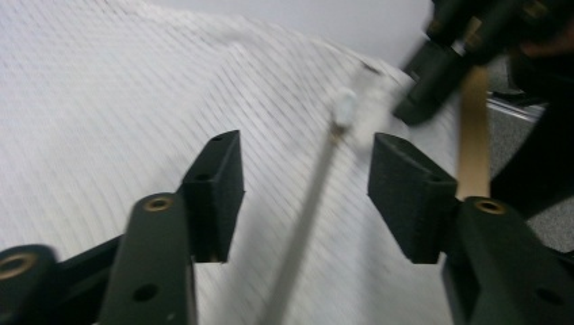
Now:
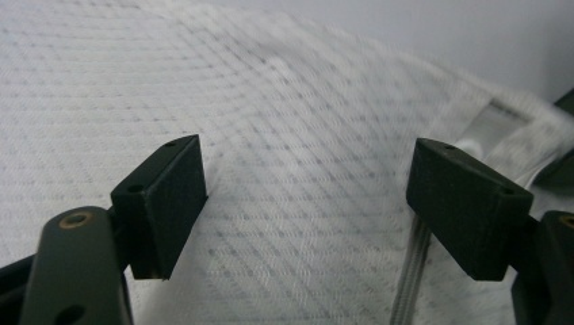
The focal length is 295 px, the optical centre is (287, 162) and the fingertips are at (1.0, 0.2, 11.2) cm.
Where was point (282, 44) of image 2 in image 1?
[239, 33]
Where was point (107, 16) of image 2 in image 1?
[114, 20]
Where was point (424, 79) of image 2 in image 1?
[326, 53]
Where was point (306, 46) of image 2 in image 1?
[254, 34]
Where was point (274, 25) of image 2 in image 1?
[234, 22]
